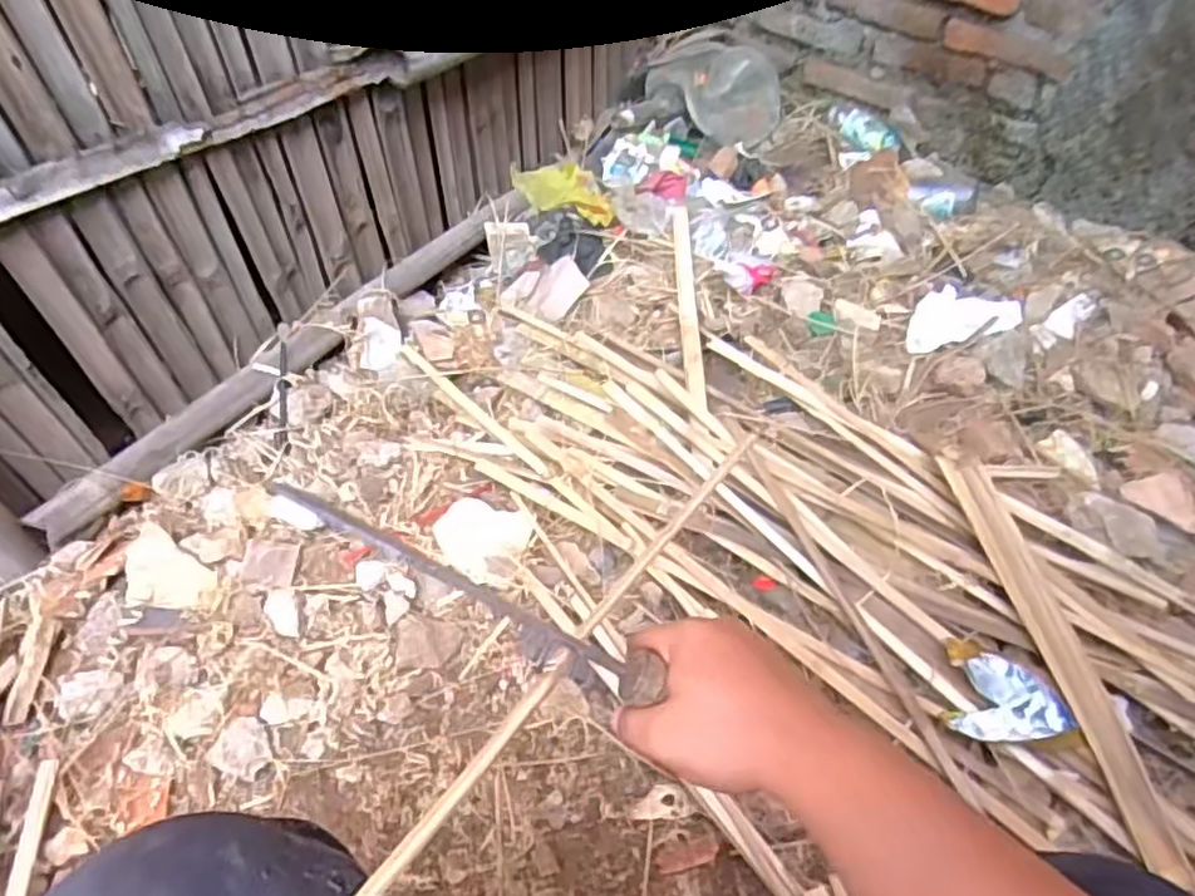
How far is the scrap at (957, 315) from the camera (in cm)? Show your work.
Edges: (905, 339), (1021, 306)
True span ≈ 17.8 cm
Span in the image = √((1021 − 905)² + (339 − 306)²) = 121 px
Focal length ≈ 780 px
Depth = focal length × true span / span in the image = 780 × 17.8 / 121 = 114.7 cm
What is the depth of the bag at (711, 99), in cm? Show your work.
Edges: (645, 96), (781, 96)
True span ≈ 24.9 cm
Span in the image = 781 − 645 = 136 px
Depth = focal length × true span / span in the image = 780 × 24.9 / 136 = 142.8 cm
